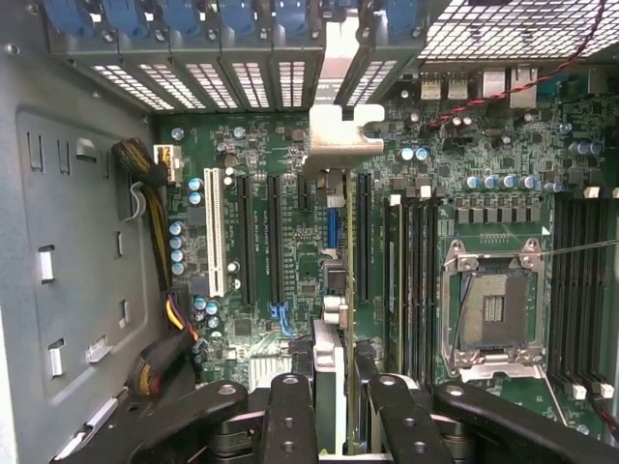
**Say the depth of the motherboard @ (252, 243). Reply in plain English.**
Maybe 263 millimeters.

**Give the 3D distance separating the gpu @ (334, 233) and the motherboard @ (252, 243). Reply in plain English.**
About 56 millimeters, straight-line.

**Nearer to camera: the gpu @ (334, 233), or the spot at (352, 22)? Reply in plain English.**
The spot at (352, 22) is nearer.

